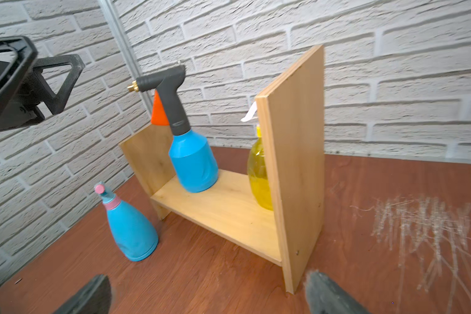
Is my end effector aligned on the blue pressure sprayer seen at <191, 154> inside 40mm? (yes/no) no
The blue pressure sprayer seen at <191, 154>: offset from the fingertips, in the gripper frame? 44mm left / 83mm down / 336mm forward
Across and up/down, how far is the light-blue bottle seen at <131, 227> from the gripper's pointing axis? 171mm left / 216mm down
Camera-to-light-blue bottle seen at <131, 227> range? about 442mm
